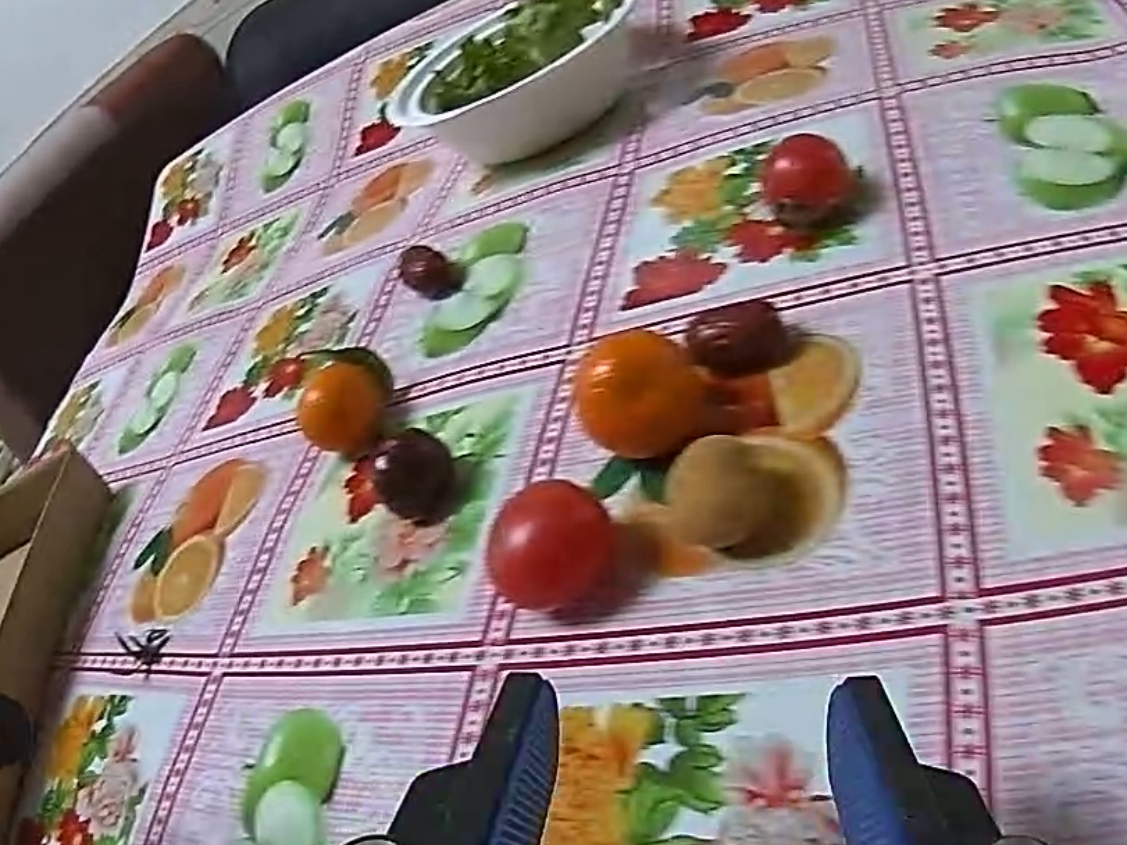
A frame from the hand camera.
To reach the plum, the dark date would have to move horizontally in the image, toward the left.
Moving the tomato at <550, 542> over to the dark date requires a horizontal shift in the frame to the right.
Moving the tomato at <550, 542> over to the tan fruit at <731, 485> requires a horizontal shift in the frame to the right.
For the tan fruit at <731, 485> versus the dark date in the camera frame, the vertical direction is down.
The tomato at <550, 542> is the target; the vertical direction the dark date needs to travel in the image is down.
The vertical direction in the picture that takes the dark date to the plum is down.
